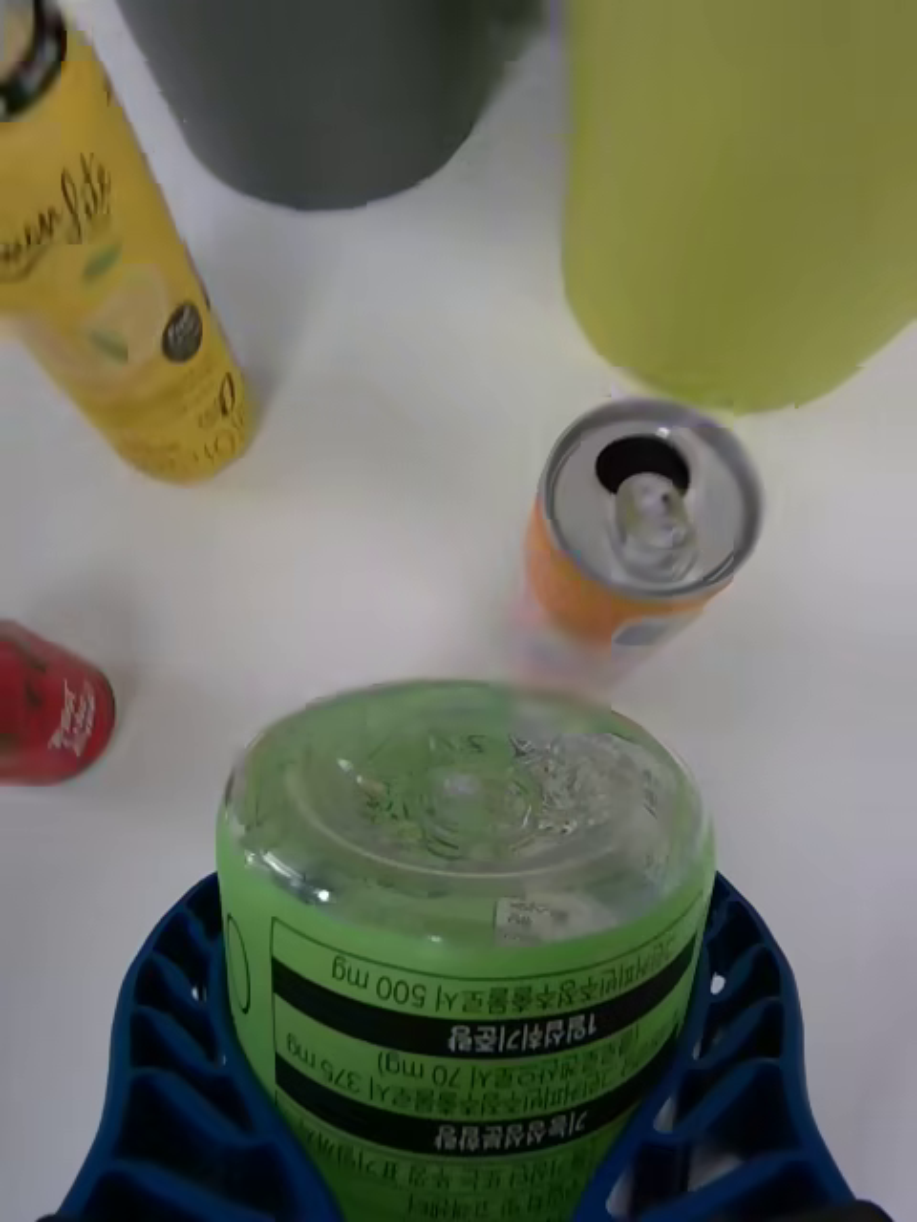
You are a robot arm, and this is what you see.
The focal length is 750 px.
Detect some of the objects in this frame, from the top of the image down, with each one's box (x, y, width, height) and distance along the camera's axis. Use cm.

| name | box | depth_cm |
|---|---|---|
| yellow bottle | [0, 0, 254, 483] | 21.0 |
| dark gray container | [118, 0, 375, 208] | 30.6 |
| orange soda can | [520, 399, 244, 286] | 17.4 |
| red can | [0, 621, 117, 164] | 24.8 |

